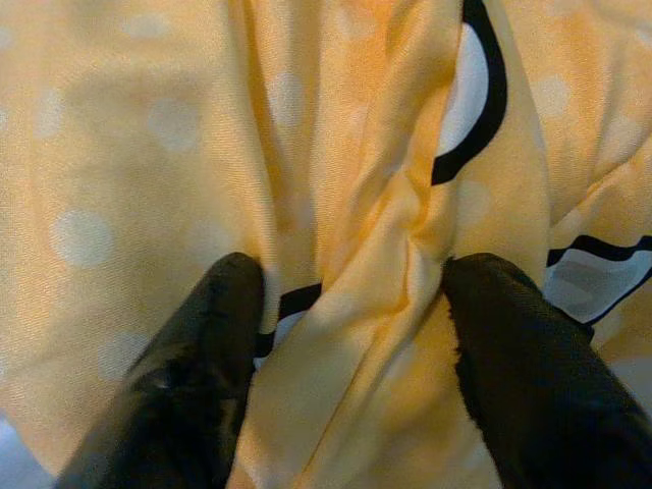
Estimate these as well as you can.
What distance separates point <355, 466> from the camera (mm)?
110
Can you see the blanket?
yes
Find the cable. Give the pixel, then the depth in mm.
cable not found
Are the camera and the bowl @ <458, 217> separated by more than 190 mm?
not in view
